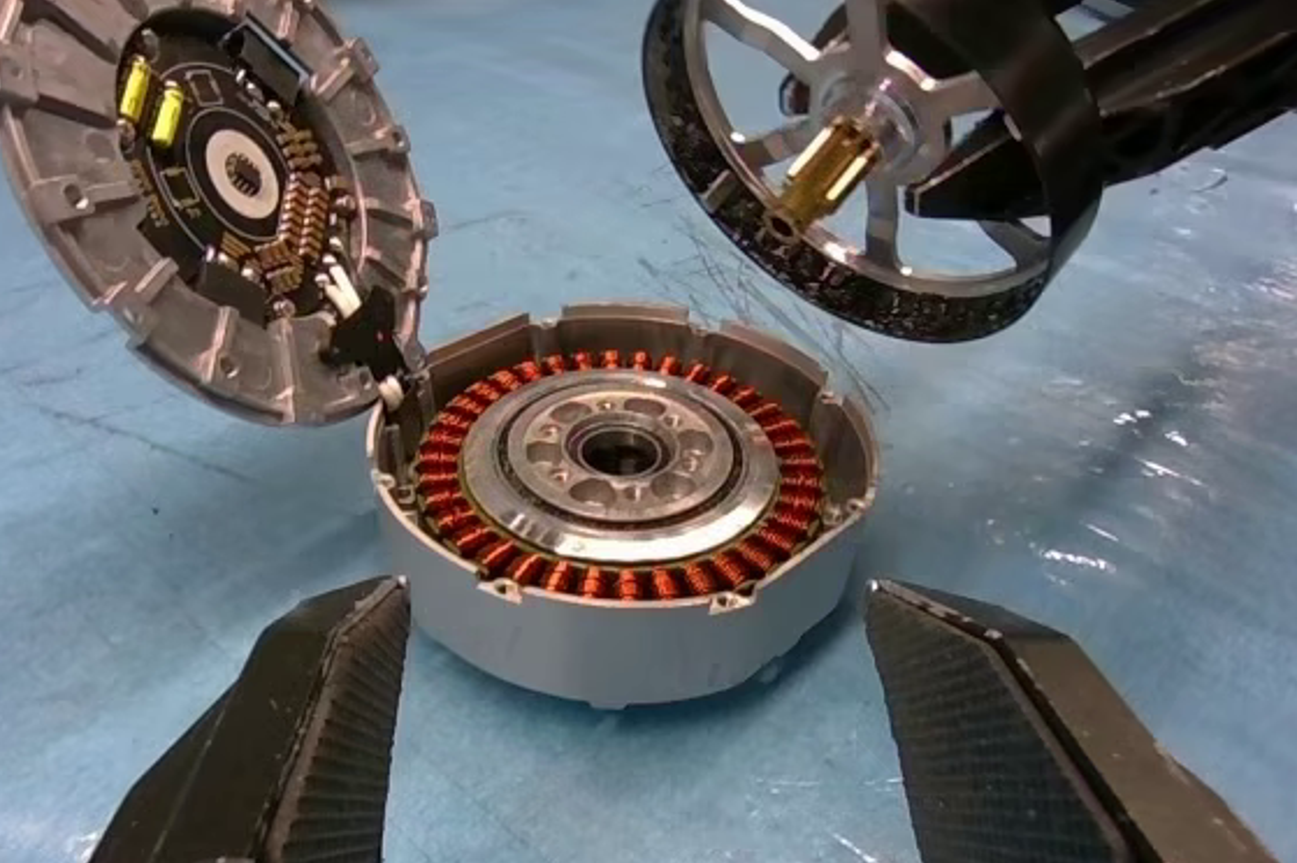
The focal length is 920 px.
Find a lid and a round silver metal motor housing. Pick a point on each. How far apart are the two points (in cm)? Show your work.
Lid: pixel (205, 154), depth ≈ 15.5 cm
Round silver metal motor housing: pixel (597, 653), depth ≈ 14.4 cm
Gap across the image ≈ 10.7 cm
Depth gap = 15.5 − 14.4 = 1.1 cm
Total distance = √(gap across the image² + depth gap²) = √(10.7² + 1.1²) = 10.8 cm
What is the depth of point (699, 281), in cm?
29.2
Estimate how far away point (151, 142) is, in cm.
14.5
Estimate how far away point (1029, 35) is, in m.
0.116
